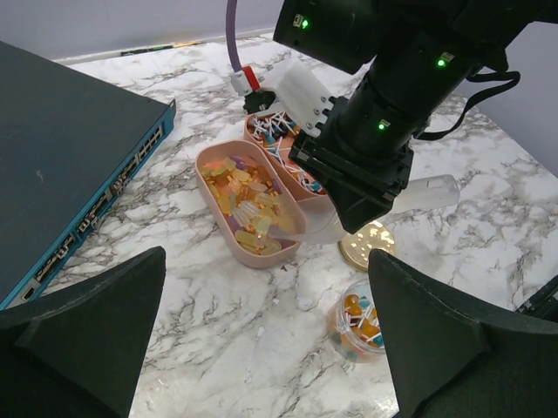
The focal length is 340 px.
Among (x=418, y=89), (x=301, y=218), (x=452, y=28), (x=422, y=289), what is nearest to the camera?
(x=422, y=289)

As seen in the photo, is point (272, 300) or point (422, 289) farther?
point (272, 300)

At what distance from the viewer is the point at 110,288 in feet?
0.331

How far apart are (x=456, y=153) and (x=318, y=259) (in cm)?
37.9

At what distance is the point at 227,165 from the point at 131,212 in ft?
0.483

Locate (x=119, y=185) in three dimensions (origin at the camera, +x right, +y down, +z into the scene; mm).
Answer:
(-213, -37, 444)

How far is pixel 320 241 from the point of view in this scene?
45.3cm

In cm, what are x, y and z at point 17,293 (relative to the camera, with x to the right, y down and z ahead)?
(-26.6, 8.0, 34.0)

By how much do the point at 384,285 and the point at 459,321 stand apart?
0.176 feet

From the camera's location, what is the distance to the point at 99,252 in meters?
0.417

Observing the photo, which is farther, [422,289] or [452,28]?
[452,28]

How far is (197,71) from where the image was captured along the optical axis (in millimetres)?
636

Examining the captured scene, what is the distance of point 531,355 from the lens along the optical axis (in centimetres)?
5.3

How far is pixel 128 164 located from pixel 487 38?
1.393ft

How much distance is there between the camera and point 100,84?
1.675ft

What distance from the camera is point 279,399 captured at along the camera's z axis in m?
0.367

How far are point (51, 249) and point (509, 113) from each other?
85.4 centimetres

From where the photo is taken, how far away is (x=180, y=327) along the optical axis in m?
0.388

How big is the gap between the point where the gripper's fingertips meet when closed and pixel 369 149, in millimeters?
154

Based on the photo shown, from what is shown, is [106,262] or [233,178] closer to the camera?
[106,262]

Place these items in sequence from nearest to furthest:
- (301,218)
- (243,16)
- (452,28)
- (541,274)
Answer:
(452,28)
(301,218)
(541,274)
(243,16)

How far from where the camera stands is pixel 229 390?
363 millimetres

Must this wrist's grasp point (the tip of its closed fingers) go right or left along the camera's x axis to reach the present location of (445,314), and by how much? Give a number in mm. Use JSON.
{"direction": "right", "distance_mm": 45}

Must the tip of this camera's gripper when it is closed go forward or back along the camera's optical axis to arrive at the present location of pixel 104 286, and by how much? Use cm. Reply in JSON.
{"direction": "back", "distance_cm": 5.0}

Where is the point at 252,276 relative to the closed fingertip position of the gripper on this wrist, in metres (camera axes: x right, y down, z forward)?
(-0.031, 0.062, 0.288)

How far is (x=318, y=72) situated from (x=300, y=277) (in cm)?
45.7

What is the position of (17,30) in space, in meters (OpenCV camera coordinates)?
(-0.419, -0.290, 0.535)
